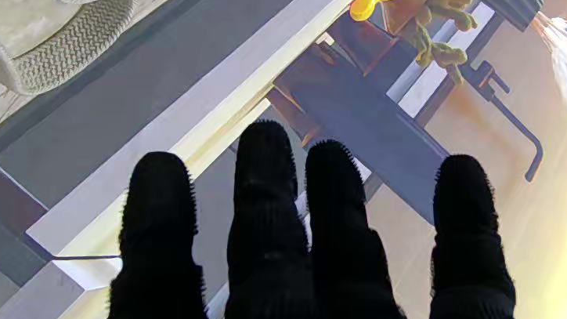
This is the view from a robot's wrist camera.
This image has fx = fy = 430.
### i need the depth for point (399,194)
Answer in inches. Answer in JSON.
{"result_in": 18.3}

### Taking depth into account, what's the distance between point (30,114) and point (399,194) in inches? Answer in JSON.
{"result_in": 14.3}

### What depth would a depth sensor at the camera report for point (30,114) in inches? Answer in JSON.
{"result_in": 16.6}

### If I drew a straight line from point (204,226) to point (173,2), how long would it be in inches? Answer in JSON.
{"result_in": 9.3}

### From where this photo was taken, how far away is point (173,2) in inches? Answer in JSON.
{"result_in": 18.4}

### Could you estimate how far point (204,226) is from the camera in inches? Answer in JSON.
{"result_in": 16.8}

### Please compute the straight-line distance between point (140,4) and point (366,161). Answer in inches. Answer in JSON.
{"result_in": 10.9}

